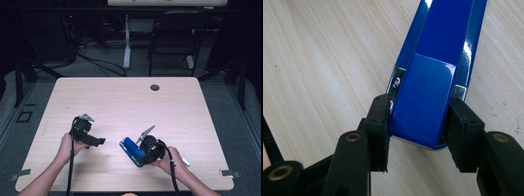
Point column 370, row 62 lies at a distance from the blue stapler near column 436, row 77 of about 0.079 meters.
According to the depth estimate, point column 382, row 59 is 0.149 meters from the camera.
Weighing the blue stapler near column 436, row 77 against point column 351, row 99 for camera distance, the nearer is the blue stapler near column 436, row 77.
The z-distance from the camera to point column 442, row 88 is 0.084 meters.
